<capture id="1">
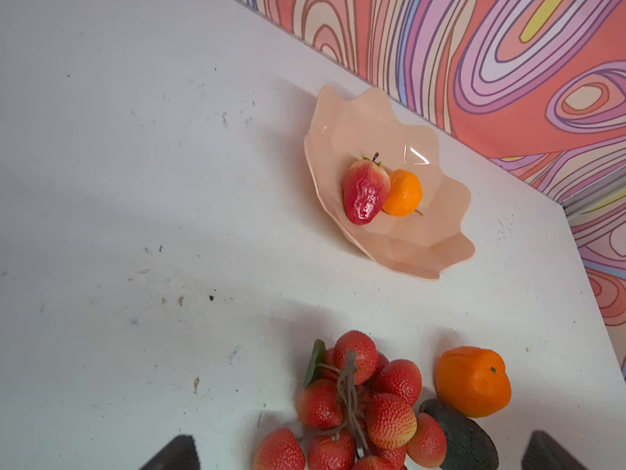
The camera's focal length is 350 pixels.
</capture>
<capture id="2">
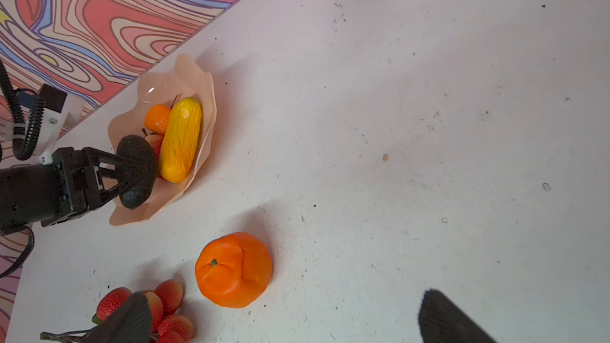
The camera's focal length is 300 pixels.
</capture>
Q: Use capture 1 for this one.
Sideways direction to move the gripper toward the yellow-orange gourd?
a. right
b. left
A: a.
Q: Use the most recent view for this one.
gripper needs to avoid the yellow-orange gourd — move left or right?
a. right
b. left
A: a.
